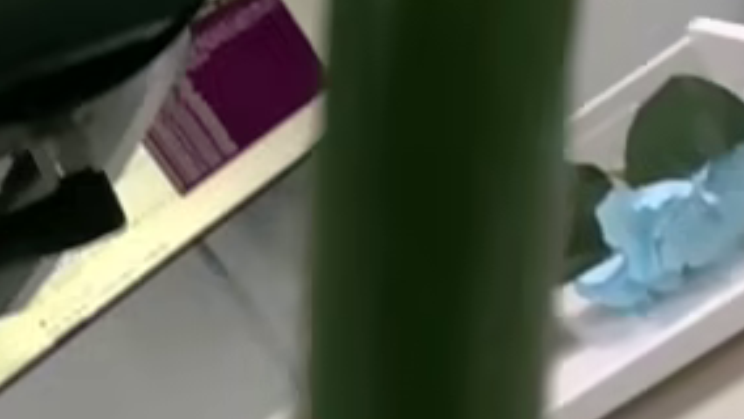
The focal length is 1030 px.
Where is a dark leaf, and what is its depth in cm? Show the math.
Pixel: (679, 127)
Endpoints: (627, 158), (734, 97)
Size in the image = √((734 − 627)² + (158 − 97)²) = 123 px
Actual size ≈ 7.9 cm
Depth = focal length × actual size ÷ size in the image = 1030 × 7.9 ÷ 123 = 66.2 cm
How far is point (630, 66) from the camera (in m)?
2.331
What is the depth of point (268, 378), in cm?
248.5
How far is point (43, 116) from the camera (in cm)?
14.9
